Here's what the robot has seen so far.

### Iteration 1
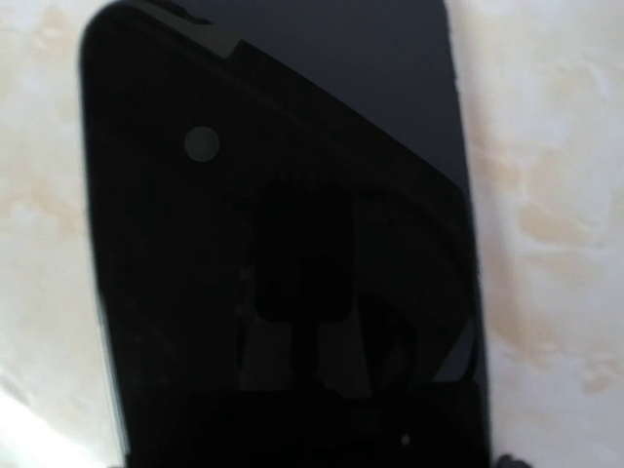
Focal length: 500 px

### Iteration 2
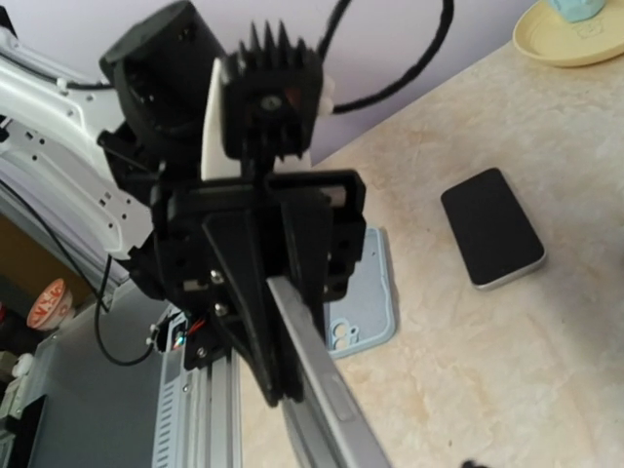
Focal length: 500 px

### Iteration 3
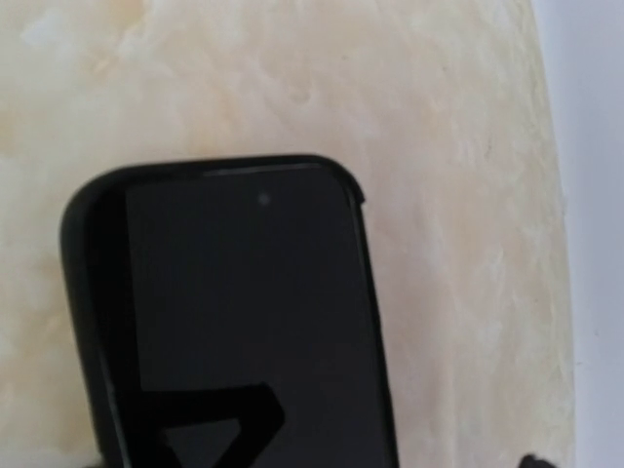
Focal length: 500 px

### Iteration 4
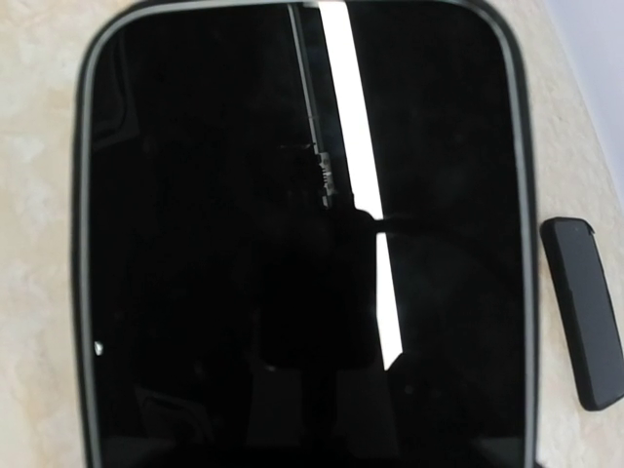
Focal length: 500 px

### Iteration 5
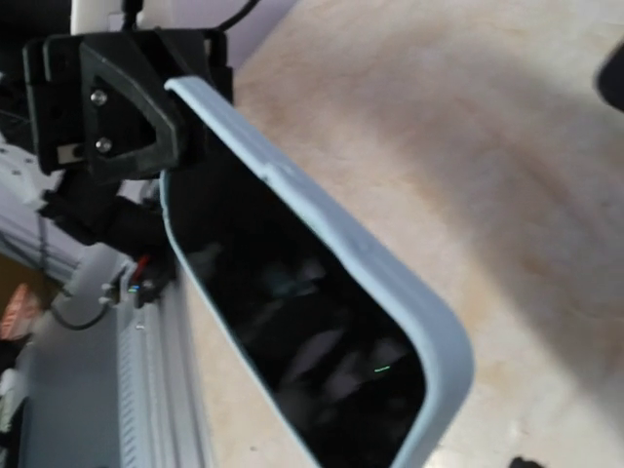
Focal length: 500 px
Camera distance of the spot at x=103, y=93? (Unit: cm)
19.9 centimetres
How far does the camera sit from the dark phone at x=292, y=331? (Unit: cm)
14.0 centimetres
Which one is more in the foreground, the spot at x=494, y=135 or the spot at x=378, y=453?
The spot at x=378, y=453
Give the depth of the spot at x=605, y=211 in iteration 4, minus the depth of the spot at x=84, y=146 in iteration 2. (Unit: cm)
12.1 centimetres
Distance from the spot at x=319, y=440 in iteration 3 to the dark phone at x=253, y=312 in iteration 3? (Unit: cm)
3.7 centimetres
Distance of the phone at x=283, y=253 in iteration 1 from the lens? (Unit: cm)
9.1 centimetres
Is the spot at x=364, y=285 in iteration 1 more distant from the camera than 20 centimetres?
No
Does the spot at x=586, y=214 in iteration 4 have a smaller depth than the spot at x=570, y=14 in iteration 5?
No
